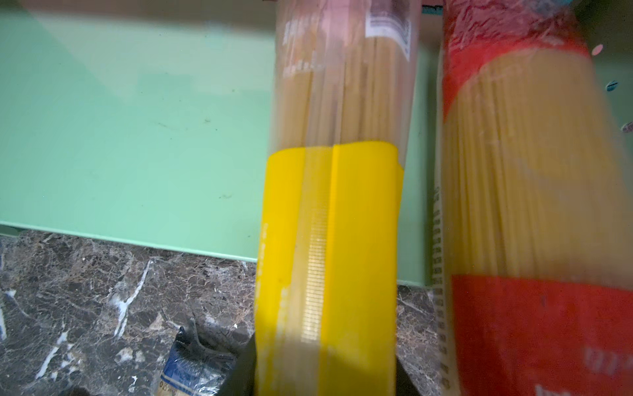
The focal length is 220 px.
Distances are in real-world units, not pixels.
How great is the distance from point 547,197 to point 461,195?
0.093ft

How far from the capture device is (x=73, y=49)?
16.3 cm

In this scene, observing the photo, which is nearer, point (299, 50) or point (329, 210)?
point (329, 210)

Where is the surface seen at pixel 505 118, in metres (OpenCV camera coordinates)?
(0.090, -0.038, 0.103)

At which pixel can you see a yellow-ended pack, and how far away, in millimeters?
(328, 205), 67 millimeters

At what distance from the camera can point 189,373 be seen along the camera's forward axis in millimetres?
188

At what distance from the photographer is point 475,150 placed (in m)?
0.10

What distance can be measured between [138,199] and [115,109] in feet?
0.22

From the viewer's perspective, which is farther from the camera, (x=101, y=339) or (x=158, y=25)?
(x=101, y=339)

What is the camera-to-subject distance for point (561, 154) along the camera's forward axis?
0.309 feet

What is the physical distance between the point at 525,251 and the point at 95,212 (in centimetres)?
20.9

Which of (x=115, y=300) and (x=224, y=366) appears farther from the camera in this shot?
(x=115, y=300)

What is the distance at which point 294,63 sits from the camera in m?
0.09

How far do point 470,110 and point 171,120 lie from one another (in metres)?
0.17

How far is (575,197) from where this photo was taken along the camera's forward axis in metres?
0.09

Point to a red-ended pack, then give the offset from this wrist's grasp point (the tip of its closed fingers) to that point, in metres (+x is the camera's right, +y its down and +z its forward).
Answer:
[531,172], offset (0.092, -0.063, -0.001)

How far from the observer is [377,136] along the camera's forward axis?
0.246 ft

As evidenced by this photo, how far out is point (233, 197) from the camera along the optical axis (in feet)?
0.42

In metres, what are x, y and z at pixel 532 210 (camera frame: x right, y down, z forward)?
(0.086, 0.002, 0.087)
